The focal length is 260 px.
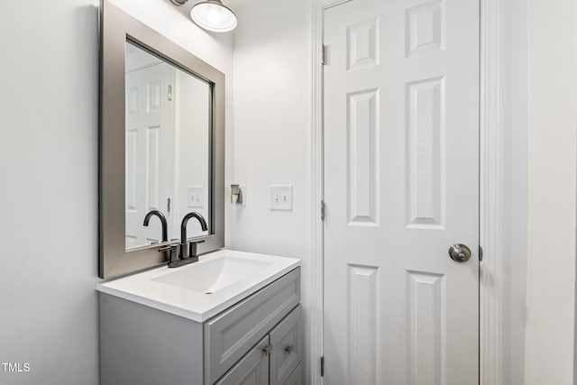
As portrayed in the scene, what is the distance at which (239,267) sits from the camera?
1274 millimetres

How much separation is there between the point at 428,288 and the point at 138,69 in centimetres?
151

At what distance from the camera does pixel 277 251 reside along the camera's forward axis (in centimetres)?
142

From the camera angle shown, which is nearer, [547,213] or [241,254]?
[547,213]

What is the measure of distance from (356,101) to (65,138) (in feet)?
3.76

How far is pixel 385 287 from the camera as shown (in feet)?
3.86

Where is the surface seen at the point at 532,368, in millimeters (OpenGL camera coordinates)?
(890, -642, -945)

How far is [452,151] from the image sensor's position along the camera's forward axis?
1.07 m

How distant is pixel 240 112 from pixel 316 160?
576 mm

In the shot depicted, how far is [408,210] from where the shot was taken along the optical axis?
1.14 metres

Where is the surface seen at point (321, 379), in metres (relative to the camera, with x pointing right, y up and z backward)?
(0.17, -0.94, -1.30)

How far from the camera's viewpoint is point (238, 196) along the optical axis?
1.50 meters

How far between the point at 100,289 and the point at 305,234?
34.3 inches

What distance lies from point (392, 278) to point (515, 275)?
1.45 feet

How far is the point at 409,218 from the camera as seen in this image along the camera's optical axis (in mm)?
1142

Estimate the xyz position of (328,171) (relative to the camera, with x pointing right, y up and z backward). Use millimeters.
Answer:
(200, 103, -1290)

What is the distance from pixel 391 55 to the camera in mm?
1162

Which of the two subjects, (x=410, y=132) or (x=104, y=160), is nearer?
(x=104, y=160)

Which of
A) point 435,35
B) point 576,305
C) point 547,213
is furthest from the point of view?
point 435,35

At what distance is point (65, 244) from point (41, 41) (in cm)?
63

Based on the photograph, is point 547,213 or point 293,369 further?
point 293,369

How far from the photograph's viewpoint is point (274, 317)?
102cm

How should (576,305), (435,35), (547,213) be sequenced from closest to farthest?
1. (576,305)
2. (547,213)
3. (435,35)
